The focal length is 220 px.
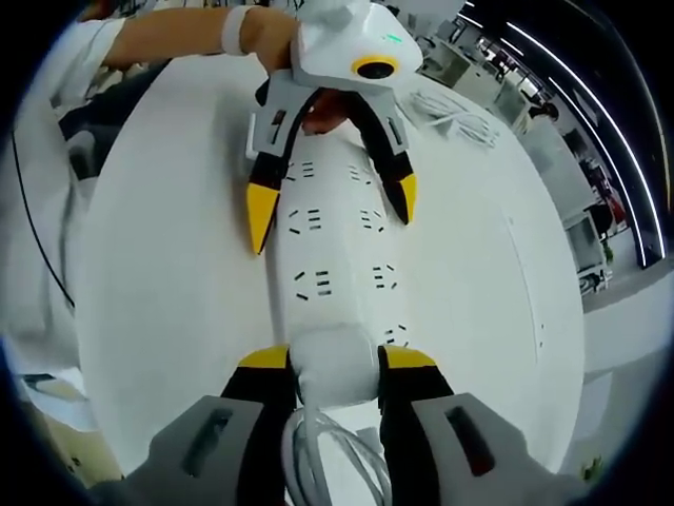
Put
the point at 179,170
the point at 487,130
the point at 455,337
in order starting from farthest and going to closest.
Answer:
1. the point at 487,130
2. the point at 455,337
3. the point at 179,170

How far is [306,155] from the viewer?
17.5cm

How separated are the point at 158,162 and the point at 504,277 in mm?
449

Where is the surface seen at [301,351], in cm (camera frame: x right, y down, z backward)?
(-1.5, 4.2, -8.7)

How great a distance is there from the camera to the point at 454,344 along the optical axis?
18.8cm

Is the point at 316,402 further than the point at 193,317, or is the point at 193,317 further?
the point at 193,317

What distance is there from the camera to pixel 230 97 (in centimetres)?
21.5

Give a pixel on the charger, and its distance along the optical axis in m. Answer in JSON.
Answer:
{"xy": [335, 364], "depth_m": 0.083}

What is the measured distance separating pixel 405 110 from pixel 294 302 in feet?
1.190

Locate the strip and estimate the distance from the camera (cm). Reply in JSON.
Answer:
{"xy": [337, 253], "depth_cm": 15.0}

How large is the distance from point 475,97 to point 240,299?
2.977 metres

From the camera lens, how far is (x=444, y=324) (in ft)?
0.632

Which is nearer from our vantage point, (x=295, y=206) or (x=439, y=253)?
(x=295, y=206)

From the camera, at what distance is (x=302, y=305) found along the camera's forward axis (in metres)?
0.136

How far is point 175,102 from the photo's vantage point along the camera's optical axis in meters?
0.189

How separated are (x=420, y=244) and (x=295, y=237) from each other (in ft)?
0.430

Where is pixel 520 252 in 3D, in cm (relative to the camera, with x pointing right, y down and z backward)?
(31.9, 0.1, -28.9)

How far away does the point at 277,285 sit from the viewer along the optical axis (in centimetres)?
16.1

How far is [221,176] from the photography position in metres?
0.176
